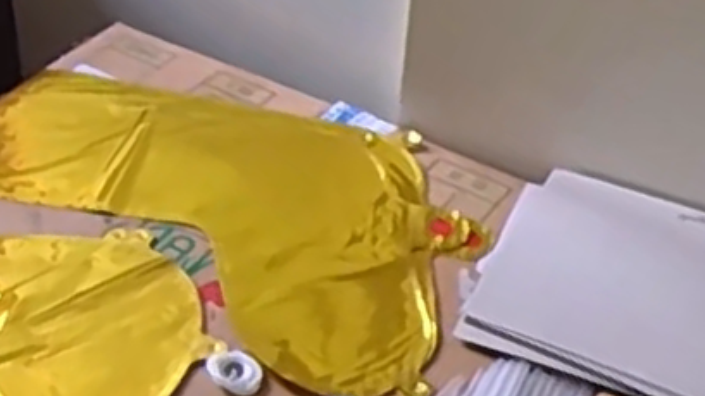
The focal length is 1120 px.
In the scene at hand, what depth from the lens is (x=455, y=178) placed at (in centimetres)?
78.6

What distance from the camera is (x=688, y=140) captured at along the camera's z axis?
75.3cm

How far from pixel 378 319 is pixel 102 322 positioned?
0.161 meters

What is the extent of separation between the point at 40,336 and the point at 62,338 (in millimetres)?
13

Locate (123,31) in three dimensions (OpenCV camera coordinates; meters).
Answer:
(-0.192, -0.139, 0.916)

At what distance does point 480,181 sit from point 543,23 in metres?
0.115

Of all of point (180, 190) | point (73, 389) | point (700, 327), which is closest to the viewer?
point (73, 389)

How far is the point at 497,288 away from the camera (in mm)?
692

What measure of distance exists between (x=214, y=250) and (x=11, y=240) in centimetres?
13.3

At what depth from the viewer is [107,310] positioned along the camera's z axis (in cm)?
65.7

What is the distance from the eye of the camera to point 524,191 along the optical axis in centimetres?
77.2

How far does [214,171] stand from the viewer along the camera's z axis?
77.0cm

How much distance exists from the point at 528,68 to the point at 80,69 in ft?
1.152

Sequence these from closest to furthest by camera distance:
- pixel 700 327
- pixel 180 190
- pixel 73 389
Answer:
1. pixel 73 389
2. pixel 700 327
3. pixel 180 190

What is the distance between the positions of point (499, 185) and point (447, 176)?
0.114 ft

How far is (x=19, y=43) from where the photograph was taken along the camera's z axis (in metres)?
1.175

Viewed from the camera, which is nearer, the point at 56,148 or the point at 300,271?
the point at 300,271

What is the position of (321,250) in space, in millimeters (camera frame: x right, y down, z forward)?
(-20, 33, 706)

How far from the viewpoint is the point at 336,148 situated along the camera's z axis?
0.795 meters

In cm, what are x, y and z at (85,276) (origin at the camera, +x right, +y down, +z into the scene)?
(-16.5, 4.9, 67.8)

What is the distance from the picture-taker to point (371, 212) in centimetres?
73.9

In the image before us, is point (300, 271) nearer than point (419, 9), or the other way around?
point (300, 271)

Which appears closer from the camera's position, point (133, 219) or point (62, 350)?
point (62, 350)
